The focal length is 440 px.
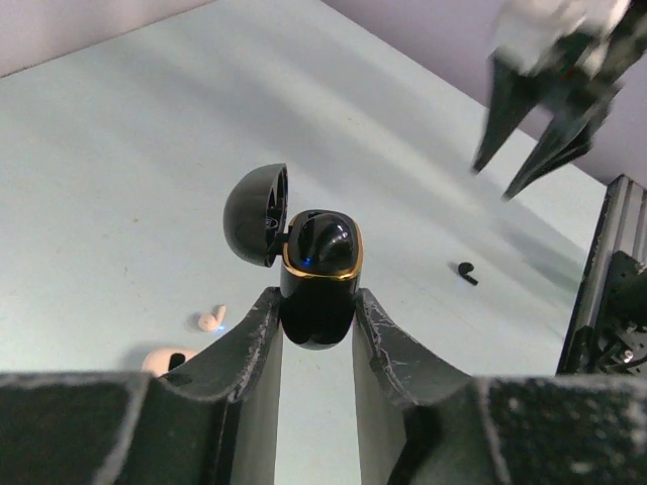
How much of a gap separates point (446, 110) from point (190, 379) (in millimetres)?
728

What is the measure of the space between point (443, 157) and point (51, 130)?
1.670 ft

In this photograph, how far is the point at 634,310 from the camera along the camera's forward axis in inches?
21.10

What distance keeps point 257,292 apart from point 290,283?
1.088 ft

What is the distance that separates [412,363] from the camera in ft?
0.271

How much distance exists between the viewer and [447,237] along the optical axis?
55.6 centimetres

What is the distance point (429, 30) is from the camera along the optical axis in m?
0.802

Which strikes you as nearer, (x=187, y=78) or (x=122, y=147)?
(x=122, y=147)

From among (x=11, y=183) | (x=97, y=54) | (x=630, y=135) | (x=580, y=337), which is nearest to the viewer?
(x=11, y=183)

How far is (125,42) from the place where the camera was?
59.4 centimetres

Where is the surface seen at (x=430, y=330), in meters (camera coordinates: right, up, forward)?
(0.115, -0.095, 0.468)

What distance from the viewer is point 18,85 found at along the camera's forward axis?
19.70 inches

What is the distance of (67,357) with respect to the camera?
0.355 metres

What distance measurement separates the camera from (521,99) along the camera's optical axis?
1.157ft

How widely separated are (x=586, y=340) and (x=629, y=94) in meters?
0.431

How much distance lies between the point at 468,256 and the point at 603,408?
0.541 meters

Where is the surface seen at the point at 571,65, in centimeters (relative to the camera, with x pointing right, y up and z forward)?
(17.1, 12.2, 29.5)

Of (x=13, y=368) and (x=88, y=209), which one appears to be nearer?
(x=13, y=368)

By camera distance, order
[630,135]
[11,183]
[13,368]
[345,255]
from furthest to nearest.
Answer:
[630,135] > [11,183] > [13,368] > [345,255]

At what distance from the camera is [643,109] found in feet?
2.268

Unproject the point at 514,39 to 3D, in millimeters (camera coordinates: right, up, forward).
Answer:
(120, 128, 272)

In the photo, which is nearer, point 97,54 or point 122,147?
point 122,147

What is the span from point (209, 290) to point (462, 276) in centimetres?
29.7
